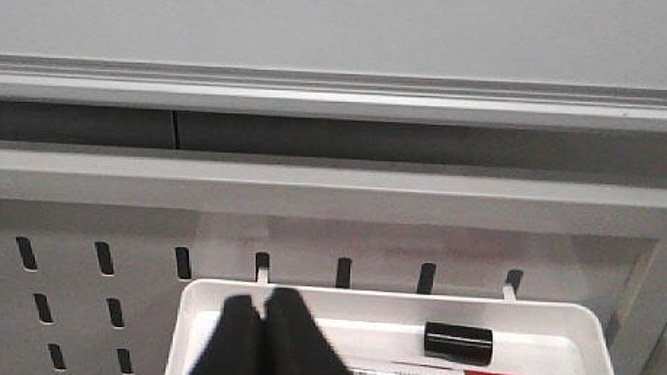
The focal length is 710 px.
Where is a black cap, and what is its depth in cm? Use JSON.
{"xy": [459, 340], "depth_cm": 34.6}
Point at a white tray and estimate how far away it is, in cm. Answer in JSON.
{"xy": [377, 298], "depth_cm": 35.8}
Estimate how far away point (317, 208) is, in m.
0.32
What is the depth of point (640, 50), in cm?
25.9
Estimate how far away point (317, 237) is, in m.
0.34
